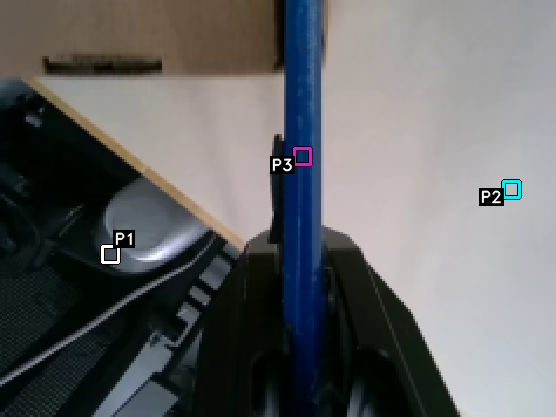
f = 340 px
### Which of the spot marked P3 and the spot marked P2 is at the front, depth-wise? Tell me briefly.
Pretty sure it's the spot marked P3.

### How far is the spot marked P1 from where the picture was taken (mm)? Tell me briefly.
302 millimeters.

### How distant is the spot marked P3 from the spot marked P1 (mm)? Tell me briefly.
Around 282 millimeters.

